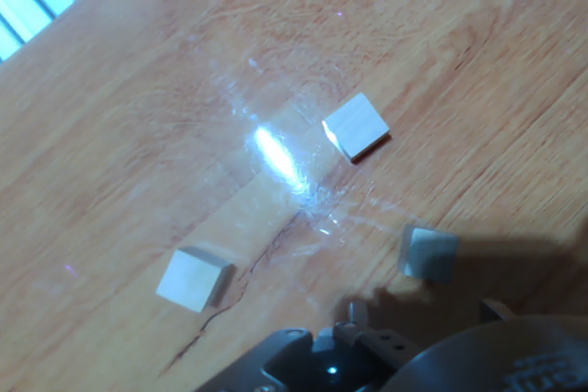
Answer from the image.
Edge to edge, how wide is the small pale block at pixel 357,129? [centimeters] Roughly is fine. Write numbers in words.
three centimetres
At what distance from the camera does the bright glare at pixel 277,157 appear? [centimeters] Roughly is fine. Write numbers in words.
thirty-three centimetres
